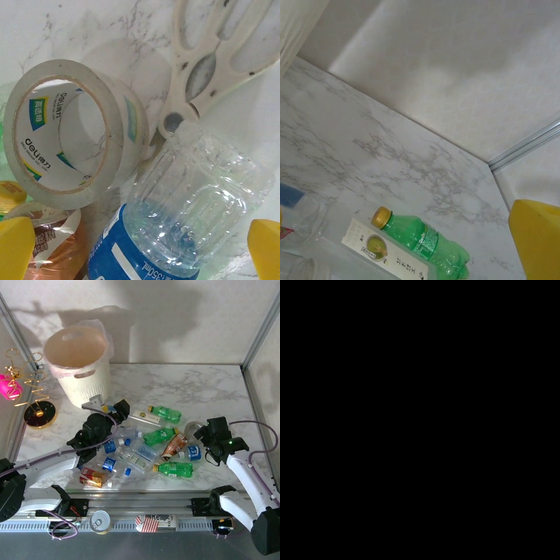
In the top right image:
What move in the gripper's own frame would carry the fingertips to the green bottle at pixel <423, 242>, in cm?
Answer: 4.1 centimeters to the right / 21.2 centimeters down / 13.9 centimeters forward
